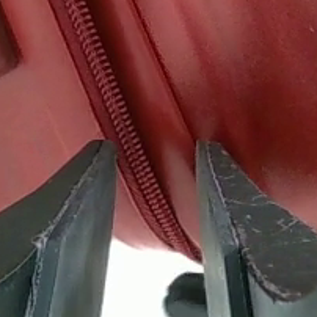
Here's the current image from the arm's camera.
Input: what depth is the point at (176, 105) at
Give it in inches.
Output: About 5.9 in.
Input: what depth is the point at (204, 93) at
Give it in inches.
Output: About 5.7 in.
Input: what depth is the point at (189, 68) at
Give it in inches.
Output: About 5.7 in.
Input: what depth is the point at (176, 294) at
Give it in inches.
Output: About 7.5 in.
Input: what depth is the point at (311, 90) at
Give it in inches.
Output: About 5.3 in.
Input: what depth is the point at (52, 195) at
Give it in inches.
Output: About 4.2 in.
